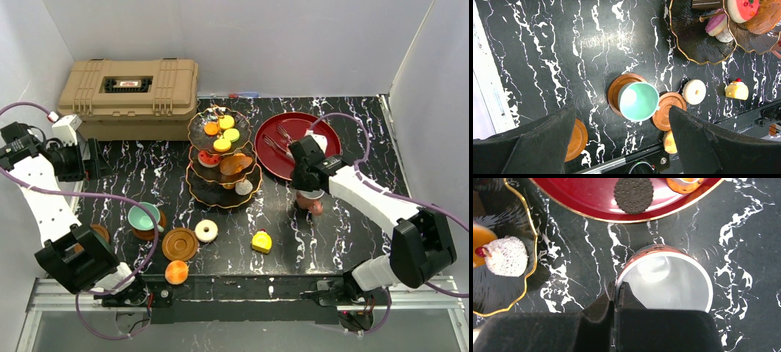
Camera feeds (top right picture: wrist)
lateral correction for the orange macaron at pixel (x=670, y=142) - Right by 126 mm.
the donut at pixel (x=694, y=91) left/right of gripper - Right.
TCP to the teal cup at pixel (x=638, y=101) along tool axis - 138 mm.
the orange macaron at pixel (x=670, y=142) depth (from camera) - 421 mm.
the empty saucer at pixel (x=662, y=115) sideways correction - Right by 106 mm.
